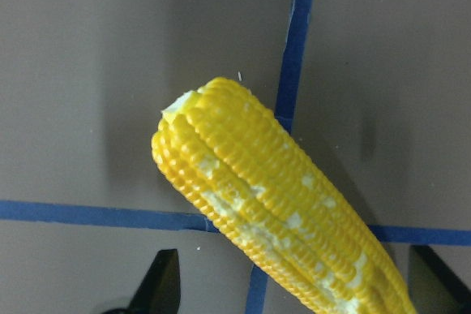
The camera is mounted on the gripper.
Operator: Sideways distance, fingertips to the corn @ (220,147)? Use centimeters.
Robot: left: 2.7 centimeters
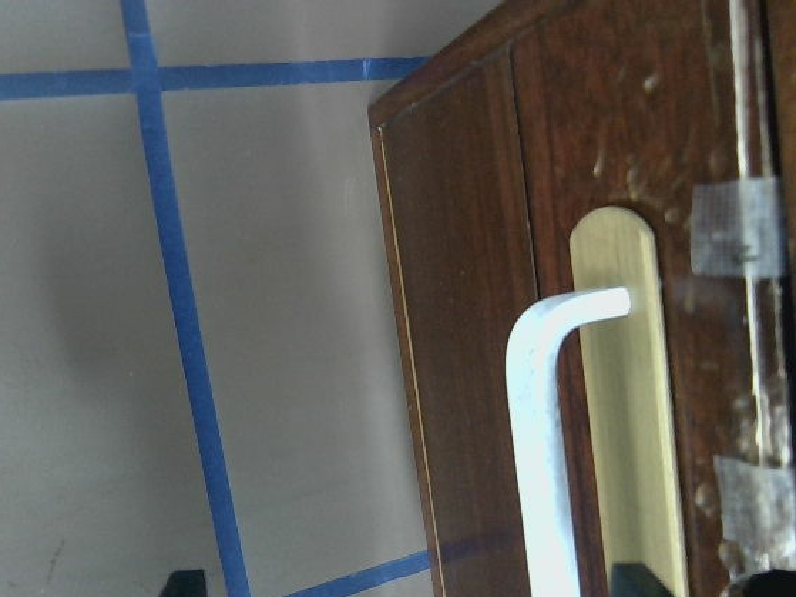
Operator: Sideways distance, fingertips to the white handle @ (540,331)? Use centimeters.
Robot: right: 3.4 centimeters
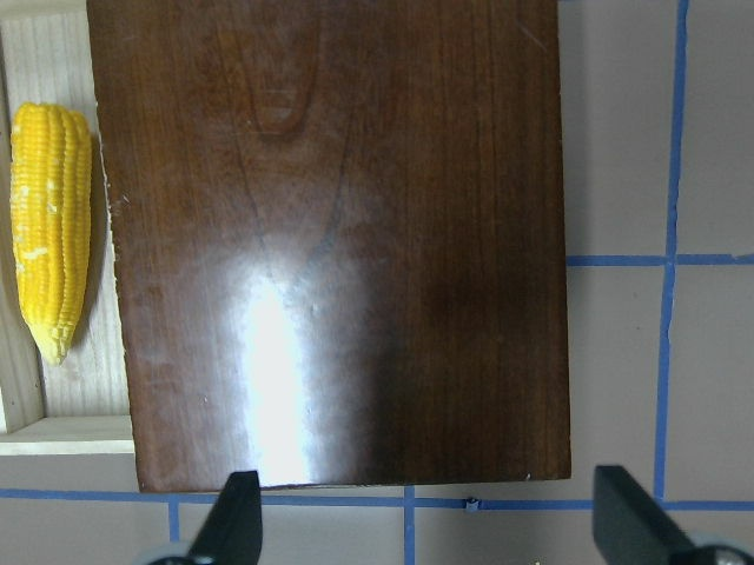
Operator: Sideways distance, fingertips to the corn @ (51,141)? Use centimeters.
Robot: left: 23.0 centimeters
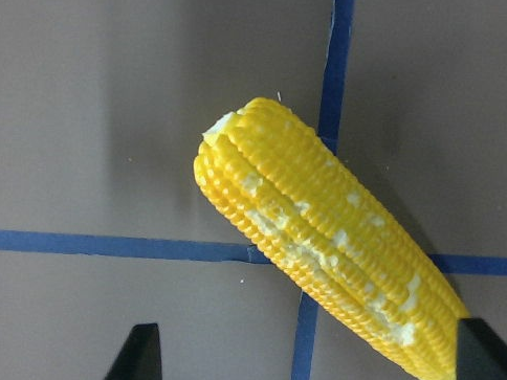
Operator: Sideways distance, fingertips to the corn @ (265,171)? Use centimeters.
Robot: left: 1.3 centimeters
